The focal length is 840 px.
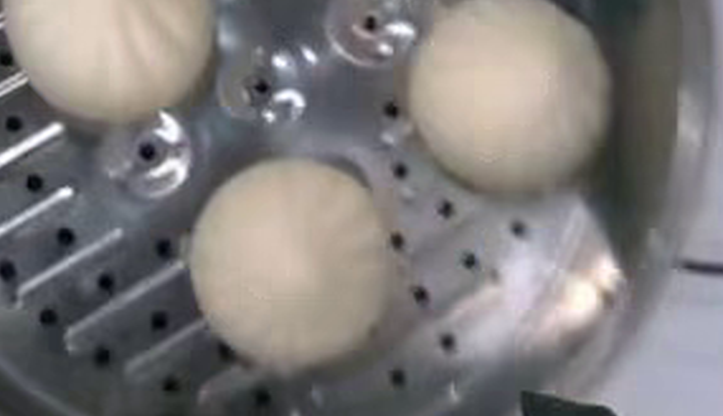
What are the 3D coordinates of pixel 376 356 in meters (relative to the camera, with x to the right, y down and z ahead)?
(0.005, 0.057, 0.320)

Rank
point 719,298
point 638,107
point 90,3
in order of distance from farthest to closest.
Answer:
point 719,298 → point 638,107 → point 90,3

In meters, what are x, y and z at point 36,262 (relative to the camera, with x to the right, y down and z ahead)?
(-0.121, 0.020, 0.305)

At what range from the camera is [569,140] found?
30.2 centimetres

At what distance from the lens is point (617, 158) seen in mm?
306

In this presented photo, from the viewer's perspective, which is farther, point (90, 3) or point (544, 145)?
point (544, 145)

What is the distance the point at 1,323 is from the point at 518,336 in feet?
0.635

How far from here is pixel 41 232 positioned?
1.006 ft

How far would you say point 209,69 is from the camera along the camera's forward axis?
320 millimetres

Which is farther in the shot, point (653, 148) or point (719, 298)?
point (719, 298)

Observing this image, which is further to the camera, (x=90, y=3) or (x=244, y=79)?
(x=244, y=79)

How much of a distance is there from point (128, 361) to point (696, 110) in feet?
0.717

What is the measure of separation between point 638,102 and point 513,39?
49mm

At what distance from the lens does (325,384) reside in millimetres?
318

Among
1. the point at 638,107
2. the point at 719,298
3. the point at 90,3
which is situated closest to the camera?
the point at 90,3

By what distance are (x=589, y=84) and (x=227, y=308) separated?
14.9 centimetres

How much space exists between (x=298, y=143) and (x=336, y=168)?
0.035 m

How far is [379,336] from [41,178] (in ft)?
0.461

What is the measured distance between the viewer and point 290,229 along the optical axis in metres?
0.272

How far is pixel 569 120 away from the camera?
29.9 cm

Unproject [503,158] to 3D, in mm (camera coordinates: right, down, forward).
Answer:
(50, -18, 303)

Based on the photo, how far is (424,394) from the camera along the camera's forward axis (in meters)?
0.320

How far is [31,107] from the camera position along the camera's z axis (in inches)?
12.16
